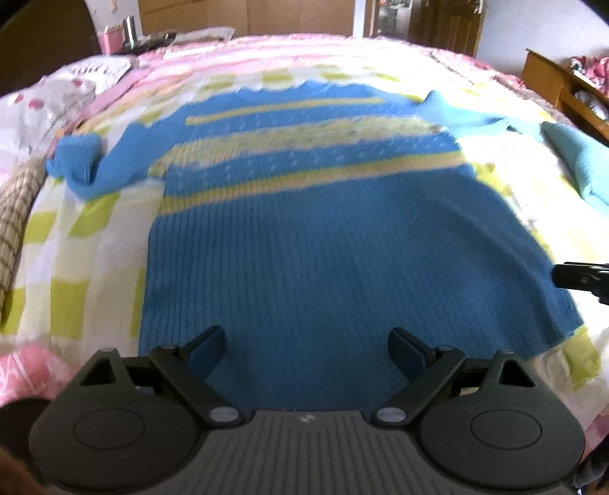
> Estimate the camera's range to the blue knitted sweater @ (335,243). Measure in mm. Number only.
200
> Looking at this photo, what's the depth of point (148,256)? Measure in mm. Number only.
189
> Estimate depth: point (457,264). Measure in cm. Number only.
19.0
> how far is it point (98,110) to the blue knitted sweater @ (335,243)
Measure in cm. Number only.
65.2
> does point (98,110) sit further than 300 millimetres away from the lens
Yes
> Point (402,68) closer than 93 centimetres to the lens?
Yes
